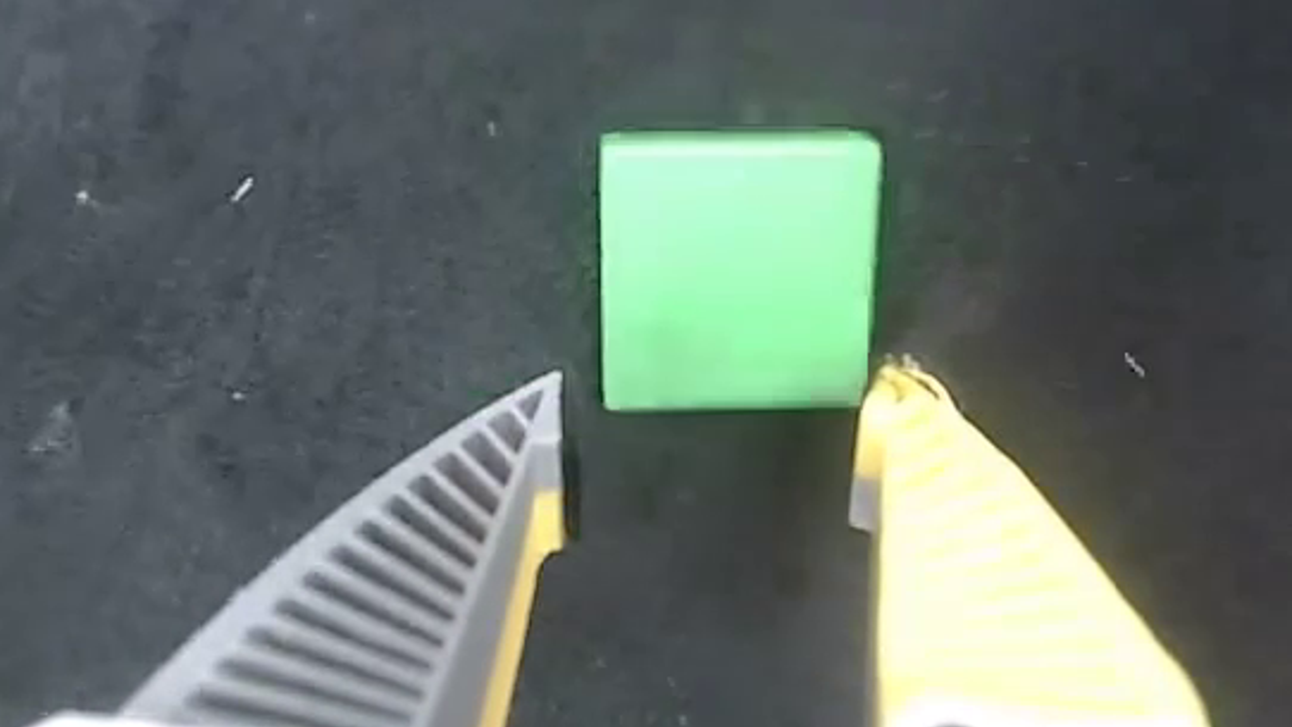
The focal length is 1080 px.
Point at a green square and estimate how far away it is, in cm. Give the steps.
Position in the image: (737, 270)
Endpoints: (599, 270), (878, 270)
Size in pixels = 878 − 599 = 279 px
Physical size ≈ 3.5 cm
Depth = focal length × physical size / size in pixels = 1080 × 3.5 / 279 = 13.5 cm
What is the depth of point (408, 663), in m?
0.084
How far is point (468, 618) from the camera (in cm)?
8.9
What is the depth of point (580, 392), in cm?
15.0
